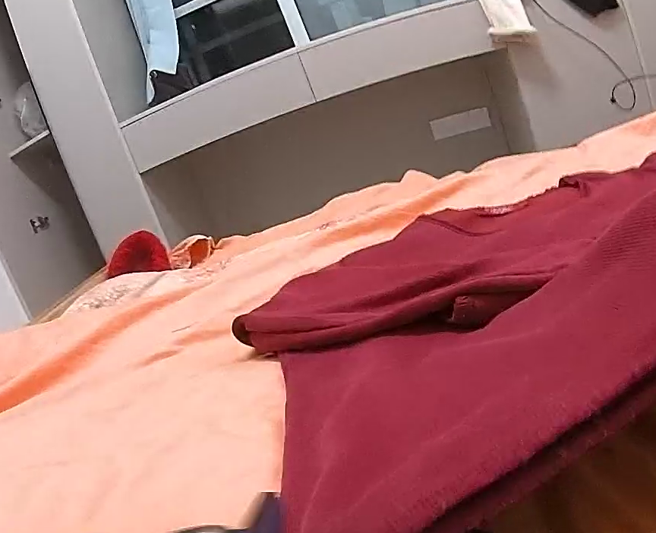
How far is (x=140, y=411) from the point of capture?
0.393 meters

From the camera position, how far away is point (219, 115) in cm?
191.4

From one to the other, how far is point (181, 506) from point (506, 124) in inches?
87.56

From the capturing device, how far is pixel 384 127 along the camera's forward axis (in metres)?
2.355

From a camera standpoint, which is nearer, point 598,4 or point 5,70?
point 598,4

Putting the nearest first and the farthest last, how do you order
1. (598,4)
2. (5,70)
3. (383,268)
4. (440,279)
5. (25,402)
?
1. (440,279)
2. (383,268)
3. (25,402)
4. (598,4)
5. (5,70)

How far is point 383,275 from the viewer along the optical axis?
1.425 feet

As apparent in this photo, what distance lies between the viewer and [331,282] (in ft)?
1.475

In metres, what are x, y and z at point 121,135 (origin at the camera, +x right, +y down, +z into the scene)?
(-0.739, -0.498, 1.956)

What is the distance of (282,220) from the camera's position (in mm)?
2493

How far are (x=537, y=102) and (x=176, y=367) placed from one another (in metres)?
1.660

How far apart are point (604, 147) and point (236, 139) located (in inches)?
75.68

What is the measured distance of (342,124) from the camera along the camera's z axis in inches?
93.02

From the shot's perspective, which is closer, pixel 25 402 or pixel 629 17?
pixel 25 402

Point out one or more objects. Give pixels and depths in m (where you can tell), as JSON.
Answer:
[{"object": "dark red garment", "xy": [514, 332]}, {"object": "orange bedspread", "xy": [19, 423], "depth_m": 0.455}, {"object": "sleeve", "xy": [362, 310], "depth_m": 0.398}]

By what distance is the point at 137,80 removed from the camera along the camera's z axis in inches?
84.79

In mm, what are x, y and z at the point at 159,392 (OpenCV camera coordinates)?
(-134, 96, 432)

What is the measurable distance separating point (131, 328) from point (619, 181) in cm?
55.0
